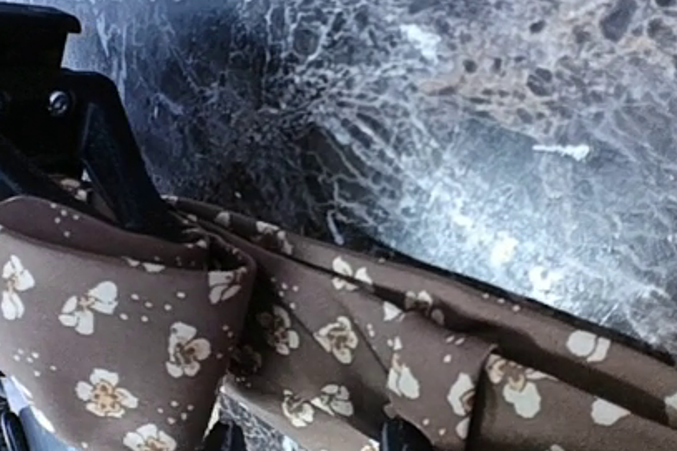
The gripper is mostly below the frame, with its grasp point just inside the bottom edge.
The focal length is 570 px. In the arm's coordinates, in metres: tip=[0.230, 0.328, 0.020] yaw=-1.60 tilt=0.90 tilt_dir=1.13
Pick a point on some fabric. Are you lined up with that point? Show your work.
Fabric: at (581, 445)
Spot straight below the gripper: (344, 429)
Offset right in the picture ≈ 0.045 m
Offset up in the picture ≈ 0.018 m, after correcting for the viewing angle (in raw pixels, the point is below the landing spot)
Picture right, in the arm's axes = (cos(yaw), sin(yaw)) = (cos(-1.60), sin(-1.60)) = (-0.029, -1.000)
Picture up, in the arm's axes = (-sin(yaw), cos(yaw)) = (1.000, -0.029)
Move = offset right × picture right + offset up × picture up = 0.045 × (-0.029, -1.000) + 0.018 × (1.000, -0.029) = (0.017, -0.046) m
Goal = tip + move = (0.230, 0.328) + (0.017, -0.046) = (0.247, 0.282) m
Distance to move = √(0.017² + (-0.046)²) = 0.049 m
Lined up (within 0.02 m)? 0.049 ≥ 0.02, so no
